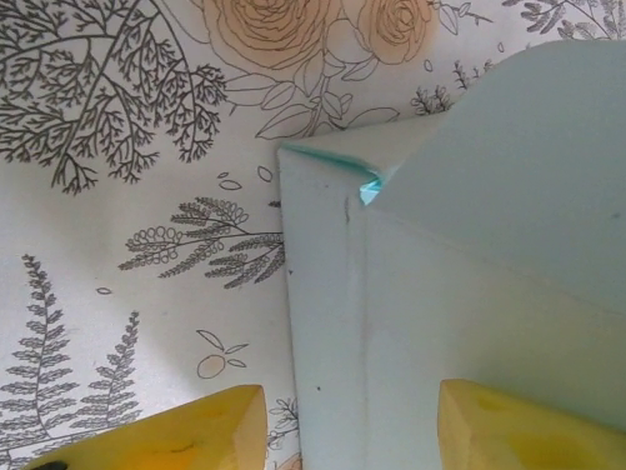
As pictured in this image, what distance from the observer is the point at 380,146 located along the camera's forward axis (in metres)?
0.121

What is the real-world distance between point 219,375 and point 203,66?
0.087 m

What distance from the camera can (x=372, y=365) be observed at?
4.69 inches

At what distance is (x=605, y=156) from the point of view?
7.9cm

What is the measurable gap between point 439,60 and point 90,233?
115 mm

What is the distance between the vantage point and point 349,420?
13.8cm

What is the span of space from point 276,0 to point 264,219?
0.185 ft

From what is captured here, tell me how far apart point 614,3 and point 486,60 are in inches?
3.50

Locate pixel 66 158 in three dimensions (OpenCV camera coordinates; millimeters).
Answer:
(-51, -16, 105)

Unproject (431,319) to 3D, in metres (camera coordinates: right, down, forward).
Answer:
(0.024, 0.017, 0.095)

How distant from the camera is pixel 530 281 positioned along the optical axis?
73mm

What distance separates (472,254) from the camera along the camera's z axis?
81 millimetres

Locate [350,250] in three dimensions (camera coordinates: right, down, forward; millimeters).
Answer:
(9, 4, 113)

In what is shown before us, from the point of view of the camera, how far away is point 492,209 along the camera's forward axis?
0.083 metres

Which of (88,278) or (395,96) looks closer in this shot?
(88,278)

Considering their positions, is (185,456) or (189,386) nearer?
(185,456)

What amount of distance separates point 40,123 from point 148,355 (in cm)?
6.3

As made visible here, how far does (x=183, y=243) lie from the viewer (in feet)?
0.414

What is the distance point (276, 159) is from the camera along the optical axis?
0.133 m

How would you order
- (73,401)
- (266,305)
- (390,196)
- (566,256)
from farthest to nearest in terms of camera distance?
(266,305) → (73,401) → (390,196) → (566,256)

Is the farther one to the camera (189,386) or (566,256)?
(189,386)

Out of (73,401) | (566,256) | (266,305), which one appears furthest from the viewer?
(266,305)
